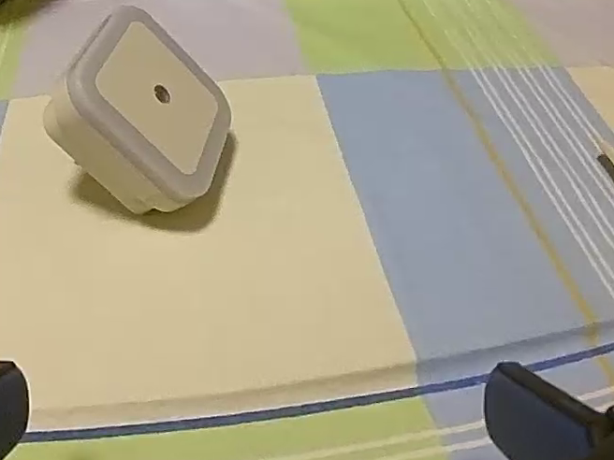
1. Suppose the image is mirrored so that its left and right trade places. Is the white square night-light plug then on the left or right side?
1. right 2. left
1.
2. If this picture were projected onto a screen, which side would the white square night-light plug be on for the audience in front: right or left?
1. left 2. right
1.
